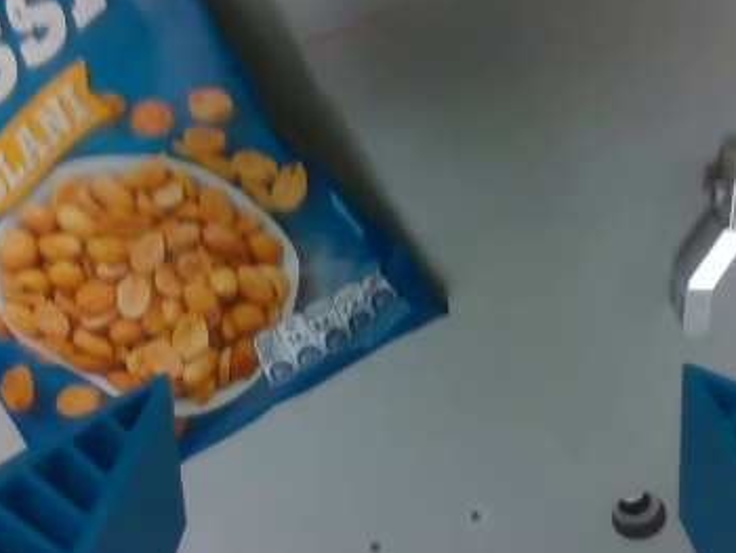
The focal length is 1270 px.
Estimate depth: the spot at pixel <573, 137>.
37.8 cm
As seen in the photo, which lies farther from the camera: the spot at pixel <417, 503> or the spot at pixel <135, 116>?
the spot at pixel <417, 503>
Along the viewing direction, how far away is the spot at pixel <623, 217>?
38.6 cm
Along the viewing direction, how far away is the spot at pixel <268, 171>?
34.7 cm
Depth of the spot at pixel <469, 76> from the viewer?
37.2 cm
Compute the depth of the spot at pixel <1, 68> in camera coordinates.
34.2 cm
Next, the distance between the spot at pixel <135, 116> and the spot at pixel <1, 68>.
3.7 cm
